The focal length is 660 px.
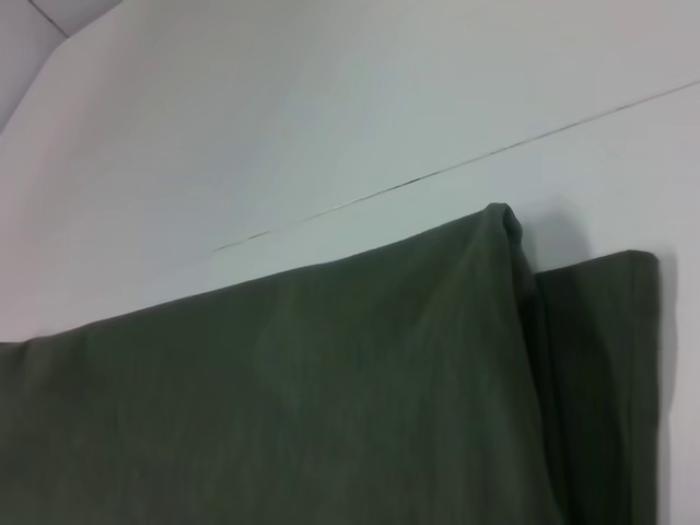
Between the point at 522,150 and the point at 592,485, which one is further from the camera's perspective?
the point at 522,150

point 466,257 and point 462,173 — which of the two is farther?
point 462,173

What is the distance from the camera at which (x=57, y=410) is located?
1.412 feet

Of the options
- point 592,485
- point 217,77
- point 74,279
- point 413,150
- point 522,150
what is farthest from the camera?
point 217,77

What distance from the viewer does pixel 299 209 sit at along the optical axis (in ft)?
1.37

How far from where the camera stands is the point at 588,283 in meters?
0.27

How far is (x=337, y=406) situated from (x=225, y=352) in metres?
0.10

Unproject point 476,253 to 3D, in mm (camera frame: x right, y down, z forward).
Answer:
(55, -6, 305)

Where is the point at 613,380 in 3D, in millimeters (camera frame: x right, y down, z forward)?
(92, 41, 240)

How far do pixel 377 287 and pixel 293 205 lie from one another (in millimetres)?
117

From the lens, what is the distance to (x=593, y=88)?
1.099 feet

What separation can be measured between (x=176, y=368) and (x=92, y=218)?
0.875 feet

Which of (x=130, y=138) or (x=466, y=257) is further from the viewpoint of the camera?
(x=130, y=138)

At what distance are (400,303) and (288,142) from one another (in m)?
0.20

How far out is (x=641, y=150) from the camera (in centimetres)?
29.6

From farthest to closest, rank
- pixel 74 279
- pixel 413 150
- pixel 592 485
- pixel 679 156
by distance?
pixel 74 279 → pixel 413 150 → pixel 679 156 → pixel 592 485

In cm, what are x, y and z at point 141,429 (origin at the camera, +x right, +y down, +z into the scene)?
(-11.9, 9.1, 37.1)

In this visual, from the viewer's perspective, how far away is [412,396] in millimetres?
278

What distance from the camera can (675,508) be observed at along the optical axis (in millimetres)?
211

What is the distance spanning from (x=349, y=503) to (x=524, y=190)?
0.16 m

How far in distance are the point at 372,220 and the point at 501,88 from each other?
10.5 cm

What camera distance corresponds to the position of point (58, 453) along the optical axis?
400 millimetres

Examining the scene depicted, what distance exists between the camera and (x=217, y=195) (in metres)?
0.49
